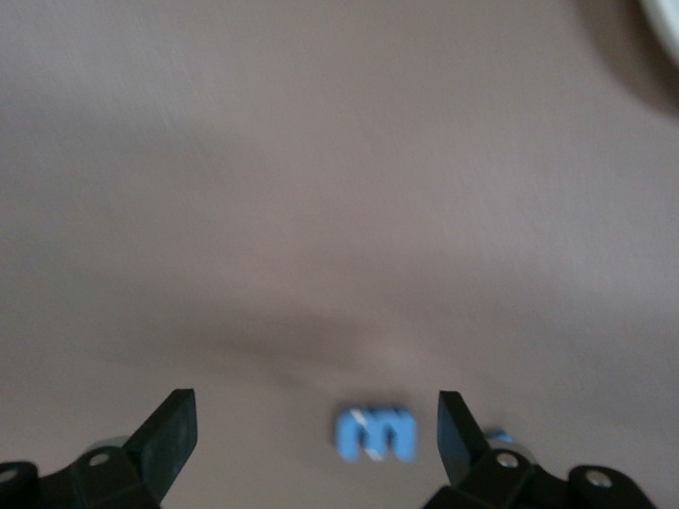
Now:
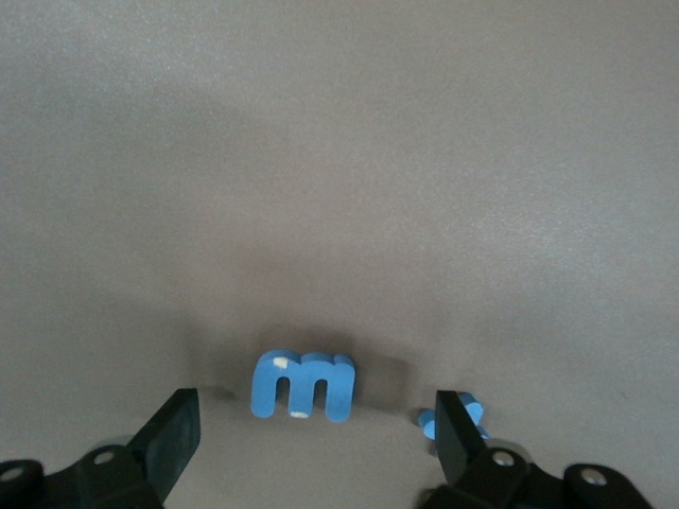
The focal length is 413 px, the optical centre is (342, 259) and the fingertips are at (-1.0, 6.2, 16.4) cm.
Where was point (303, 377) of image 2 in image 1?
[375, 428]
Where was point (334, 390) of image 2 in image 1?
[401, 436]
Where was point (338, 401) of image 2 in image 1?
[406, 445]
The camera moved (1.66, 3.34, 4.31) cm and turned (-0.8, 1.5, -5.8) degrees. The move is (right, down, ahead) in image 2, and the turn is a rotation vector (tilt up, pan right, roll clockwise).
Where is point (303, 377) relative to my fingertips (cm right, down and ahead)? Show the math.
In image 1: (375, 428)
Lens distortion: small
Without the rotation = (375, 428) rotated by (0.8, -1.5, 5.8) degrees = (347, 423)
Disparity in y = 423 - 377 = 46 px
Pixels from centre = 423 - 259 = 164 px
Depth = (focal length × move down - pixels from centre × move ahead) / disparity = (413 × 3.34 - 164 × 4.31) / 46 = (1379.42 - 706.84) / 46 = 672.58 / 46 = 14.6 cm
Right of the camera = (x - centre x) × depth / focal length = (303 - 342) × 14.6 / 413 = -1.4 cm
Down from the camera = (y - centre y) × depth / focal length = (377 - 259) × 14.6 / 413 = 4.2 cm
From the fingertips = (right, down, depth) - fingertips = (-1.4, 4.2, 14.6) - (-1.0, 6.2, 16.4) = (-0.4, -2.0, -1.8) cm
Is that point where the fingertips would close? no
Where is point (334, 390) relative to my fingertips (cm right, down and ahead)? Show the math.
In image 1: (401, 436)
Lens distortion: small
Without the rotation = (401, 436) rotated by (0.8, -1.5, 5.8) degrees = (372, 433)
Disparity in y = 433 - 390 = 43 px
Pixels from centre = 433 - 259 = 174 px
Depth = (focal length × move down - pixels from centre × move ahead) / disparity = (413 × 3.34 - 174 × 4.31) / 43 = (1379.42 - 749.94) / 43 = 629.48 / 43 = 14.6 cm
Right of the camera = (x - centre x) × depth / focal length = (334 - 342) × 14.6 / 413 = -0.3 cm
Down from the camera = (y - centre y) × depth / focal length = (390 - 259) × 14.6 / 413 = 4.6 cm
From the fingertips = (right, down, depth) - fingertips = (-0.3, 4.6, 14.6) - (-1.0, 6.2, 16.4) = (0.7, -1.6, -1.8) cm
Is that point where the fingertips would close? maybe
